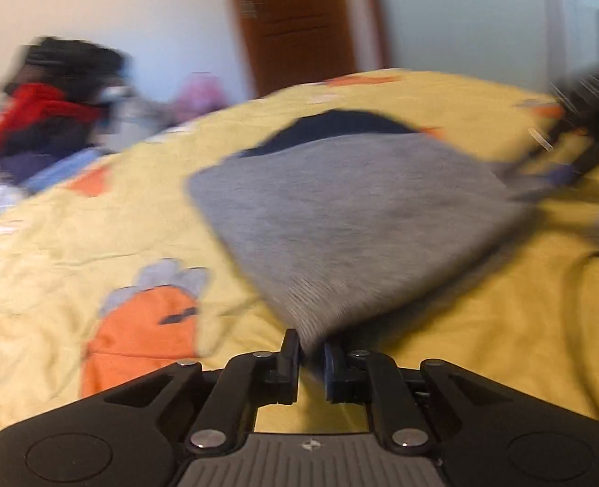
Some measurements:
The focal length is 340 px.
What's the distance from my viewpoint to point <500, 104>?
It's 42.2 cm away.
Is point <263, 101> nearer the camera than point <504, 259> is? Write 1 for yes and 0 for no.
0
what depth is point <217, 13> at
Depth: 186.2 cm.
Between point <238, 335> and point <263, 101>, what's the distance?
Straight line: 56.8 cm.
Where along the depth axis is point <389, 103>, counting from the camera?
Its depth is about 48.7 cm.
